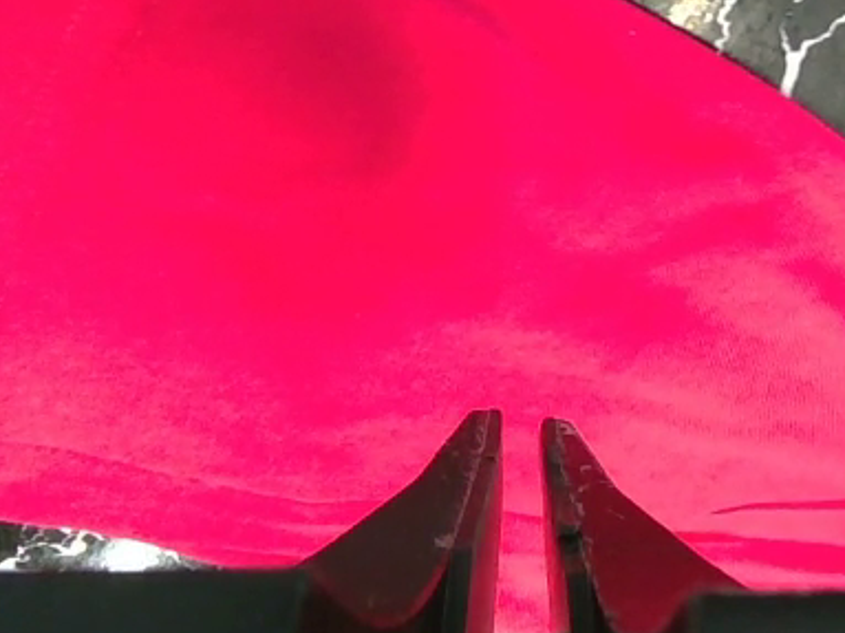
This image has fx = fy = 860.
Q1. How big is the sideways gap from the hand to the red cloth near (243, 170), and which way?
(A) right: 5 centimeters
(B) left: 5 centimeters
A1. (B) left: 5 centimeters

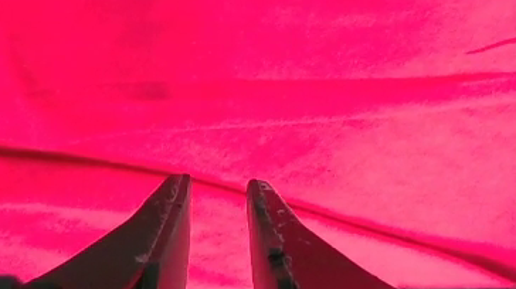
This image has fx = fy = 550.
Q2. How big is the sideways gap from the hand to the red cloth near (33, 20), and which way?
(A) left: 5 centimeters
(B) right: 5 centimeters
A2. (A) left: 5 centimeters

